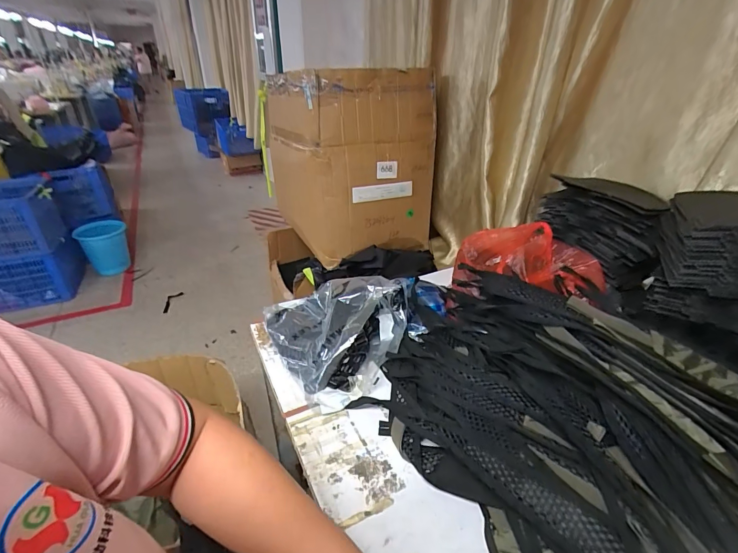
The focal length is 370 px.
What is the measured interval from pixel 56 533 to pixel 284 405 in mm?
408

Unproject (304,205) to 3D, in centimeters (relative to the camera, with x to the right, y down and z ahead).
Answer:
(-22.5, -24.7, 127.0)

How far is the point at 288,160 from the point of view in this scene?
4.168 feet

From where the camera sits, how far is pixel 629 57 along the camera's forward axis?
76.6 centimetres

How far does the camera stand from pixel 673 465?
1.281ft

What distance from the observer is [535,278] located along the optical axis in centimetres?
70.0

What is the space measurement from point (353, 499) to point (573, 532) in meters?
0.254

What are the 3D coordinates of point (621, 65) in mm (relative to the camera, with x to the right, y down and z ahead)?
(535, -448, 780)

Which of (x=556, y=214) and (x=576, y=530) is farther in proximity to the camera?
(x=556, y=214)

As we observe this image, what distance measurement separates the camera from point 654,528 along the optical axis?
354 mm

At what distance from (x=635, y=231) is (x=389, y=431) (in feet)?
2.070

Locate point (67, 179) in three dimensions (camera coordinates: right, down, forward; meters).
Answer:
(-1.683, -0.540, 2.051)

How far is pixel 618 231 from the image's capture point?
75.4cm

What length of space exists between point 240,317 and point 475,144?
1411 mm

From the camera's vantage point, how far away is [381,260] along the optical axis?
1112 mm

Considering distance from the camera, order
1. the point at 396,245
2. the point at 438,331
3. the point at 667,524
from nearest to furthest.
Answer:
the point at 667,524
the point at 438,331
the point at 396,245

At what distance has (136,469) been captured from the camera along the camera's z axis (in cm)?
28.3

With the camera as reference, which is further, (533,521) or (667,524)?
(533,521)

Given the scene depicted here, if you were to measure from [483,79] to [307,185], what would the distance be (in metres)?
0.632

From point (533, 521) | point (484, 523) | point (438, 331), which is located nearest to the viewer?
point (533, 521)

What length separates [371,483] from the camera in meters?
0.495

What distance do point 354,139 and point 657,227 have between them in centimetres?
75.2

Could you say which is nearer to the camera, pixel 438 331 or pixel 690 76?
pixel 438 331
